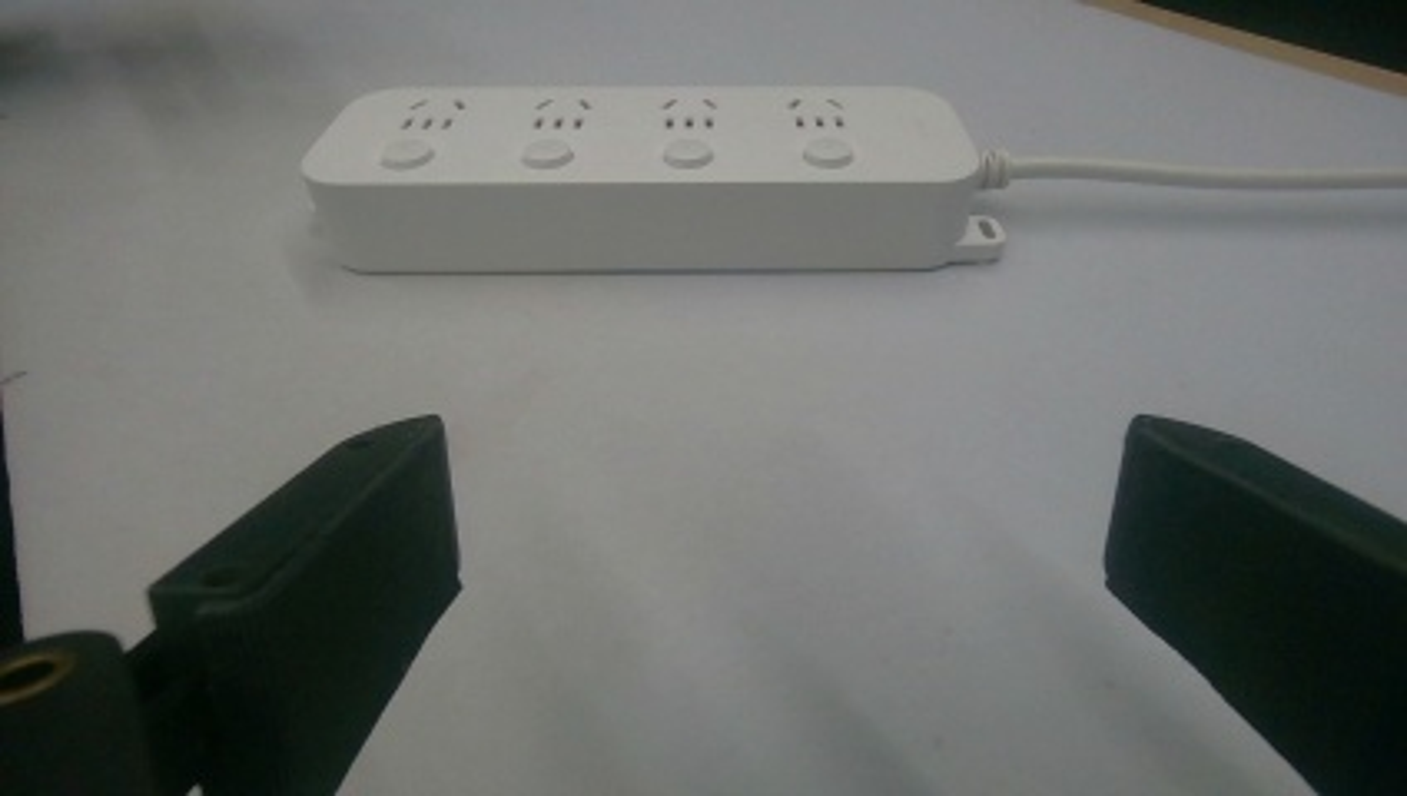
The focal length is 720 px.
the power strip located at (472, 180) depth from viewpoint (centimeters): 20.4
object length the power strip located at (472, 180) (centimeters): 19.4
